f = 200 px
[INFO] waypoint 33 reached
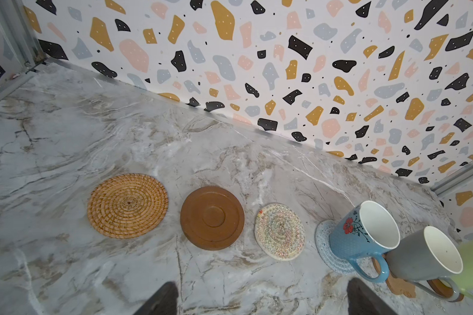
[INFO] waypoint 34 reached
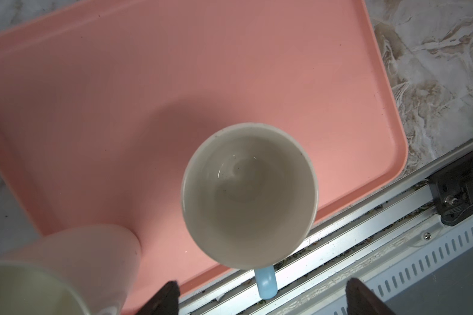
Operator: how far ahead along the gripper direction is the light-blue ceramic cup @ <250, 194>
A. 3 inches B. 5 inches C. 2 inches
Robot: B.
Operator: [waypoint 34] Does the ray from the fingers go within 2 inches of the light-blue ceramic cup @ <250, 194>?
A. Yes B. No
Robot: A.
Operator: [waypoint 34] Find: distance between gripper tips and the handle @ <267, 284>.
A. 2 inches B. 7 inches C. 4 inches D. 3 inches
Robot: A.
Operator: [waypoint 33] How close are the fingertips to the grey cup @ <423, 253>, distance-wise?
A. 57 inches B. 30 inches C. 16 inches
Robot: C.
